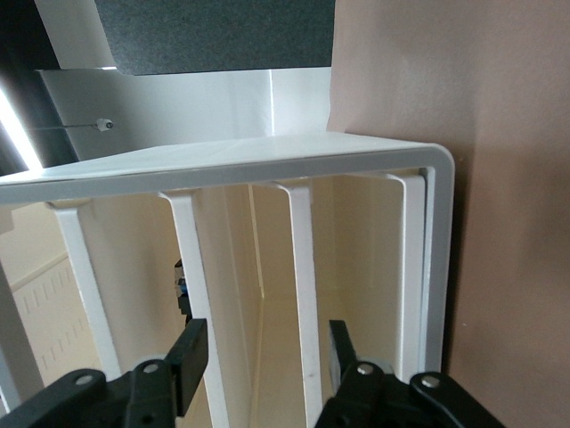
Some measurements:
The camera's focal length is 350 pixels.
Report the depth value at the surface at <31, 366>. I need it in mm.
It's roughly 236 millimeters from the lens.
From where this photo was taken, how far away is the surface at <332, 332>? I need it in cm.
Somewhere near 14.5 centimeters.
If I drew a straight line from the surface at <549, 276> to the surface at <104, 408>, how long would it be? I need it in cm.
The distance is about 16.8 centimeters.
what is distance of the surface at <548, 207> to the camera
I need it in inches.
Around 5.4 inches.
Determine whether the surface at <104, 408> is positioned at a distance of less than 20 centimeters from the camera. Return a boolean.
True
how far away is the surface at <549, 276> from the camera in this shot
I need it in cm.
Close to 13.8 centimeters.
